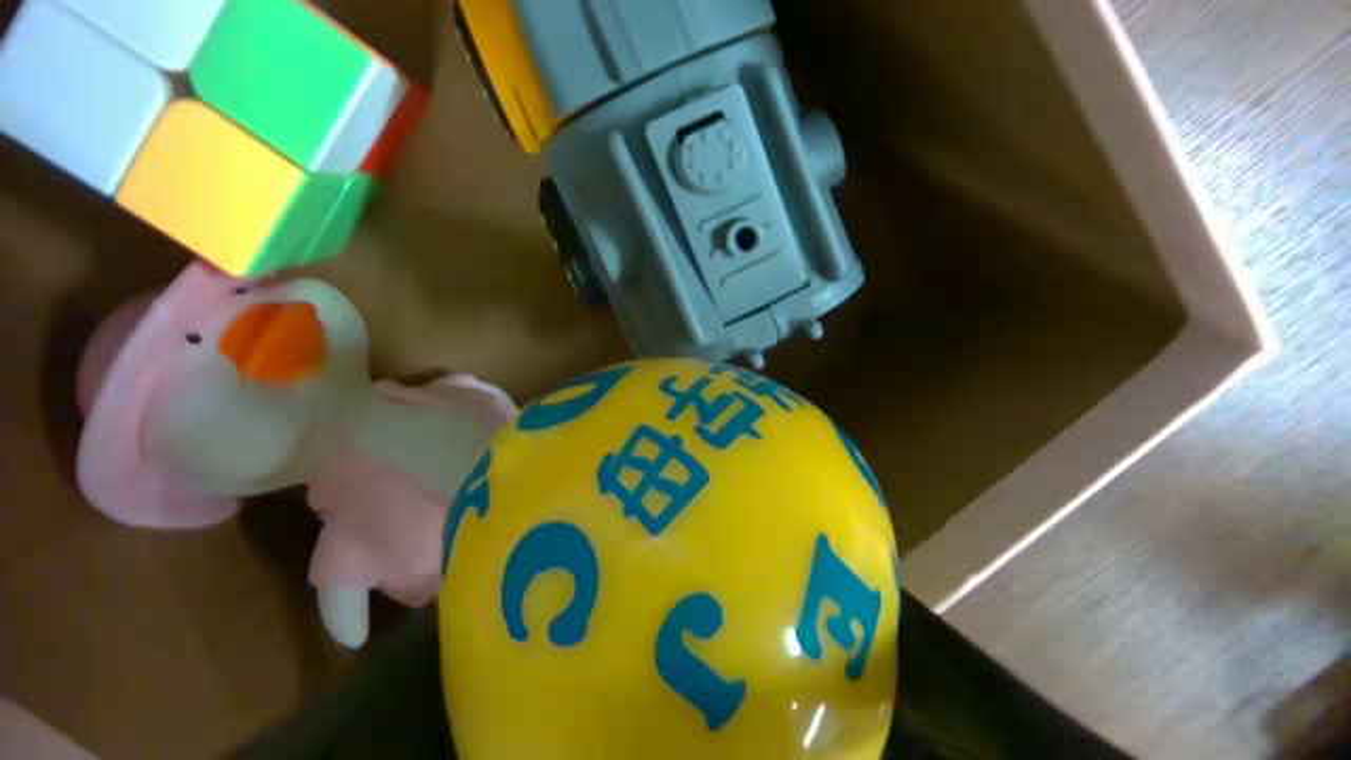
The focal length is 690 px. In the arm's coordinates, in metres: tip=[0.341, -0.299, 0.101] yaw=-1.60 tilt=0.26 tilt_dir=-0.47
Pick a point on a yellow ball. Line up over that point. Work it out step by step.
Yellow ball: pixel (666, 560)
Where the gripper would land: (633, 417)
Error right in the picture ≈ -0.004 m
Error up in the picture ≈ 0.022 m (measured parallel to the ground, though from here the point appears below the landing spot)
Picture right, in the arm's axes = (cos(yaw), sin(yaw)) = (cos(-1.60), sin(-1.60)) = (-0.029, -1.000)
Picture up, in the arm's axes = (-sin(yaw), cos(yaw)) = (1.000, -0.029)
Move = error right × picture right + error up × picture up = -0.004 × (-0.029, -1.000) + 0.022 × (1.000, -0.029) = (0.022, 0.003) m
New position = tip + move = (0.341, -0.299) + (0.022, 0.003) = (0.363, -0.296) m
Length of the move = √(0.022² + 0.003²) = 0.022 m
Lined up to begin with (within 0.02 m)? 0.022 ≥ 0.02, so no
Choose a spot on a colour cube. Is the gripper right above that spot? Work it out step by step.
Colour cube: pixel (201, 106)
Where the gripper would land: (633, 417)
Error right in the picture ≈ -0.079 m
Error up in the picture ≈ 0.074 m
Picture right, in the arm's axes = (cos(yaw), sin(yaw)) = (cos(-1.60), sin(-1.60)) = (-0.029, -1.000)
Picture up, in the arm's axes = (-sin(yaw), cos(yaw)) = (1.000, -0.029)
Move = error right × picture right + error up × picture up = -0.079 × (-0.029, -1.000) + 0.074 × (1.000, -0.029) = (0.076, 0.077) m
New position = tip + move = (0.341, -0.299) + (0.076, 0.077) = (0.417, -0.222) m
Length of the move = √(0.076² + 0.077²) = 0.108 m
Lined up (within 0.02 m)? 0.108 ≥ 0.02, so no
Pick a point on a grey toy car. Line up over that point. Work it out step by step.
Grey toy car: pixel (687, 180)
Where the gripper would land: (633, 417)
Error right in the picture ≈ 0.005 m
Error up in the picture ≈ 0.061 m
Picture right, in the arm's axes = (cos(yaw), sin(yaw)) = (cos(-1.60), sin(-1.60)) = (-0.029, -1.000)
Picture up, in the arm's axes = (-sin(yaw), cos(yaw)) = (1.000, -0.029)
Move = error right × picture right + error up × picture up = 0.005 × (-0.029, -1.000) + 0.061 × (1.000, -0.029) = (0.061, -0.007) m
New position = tip + move = (0.341, -0.299) + (0.061, -0.007) = (0.402, -0.306) m
Length of the move = √(0.061² + (-0.007)²) = 0.061 m
Lined up to begin with (within 0.02 m)? 0.061 ≥ 0.02, so no
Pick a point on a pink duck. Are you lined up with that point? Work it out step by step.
Pink duck: pixel (233, 402)
Where the gripper would land: (633, 417)
Error right in the picture ≈ -0.084 m
Error up in the picture ≈ 0.019 m
Picture right, in the arm's axes = (cos(yaw), sin(yaw)) = (cos(-1.60), sin(-1.60)) = (-0.029, -1.000)
Picture up, in the arm's axes = (-sin(yaw), cos(yaw)) = (1.000, -0.029)
Move = error right × picture right + error up × picture up = -0.084 × (-0.029, -1.000) + 0.019 × (1.000, -0.029) = (0.021, 0.083) m
New position = tip + move = (0.341, -0.299) + (0.021, 0.083) = (0.362, -0.216) m
Length of the move = √(0.021² + 0.083²) = 0.086 m
Lined up (within 0.02 m)? 0.086 ≥ 0.02, so no
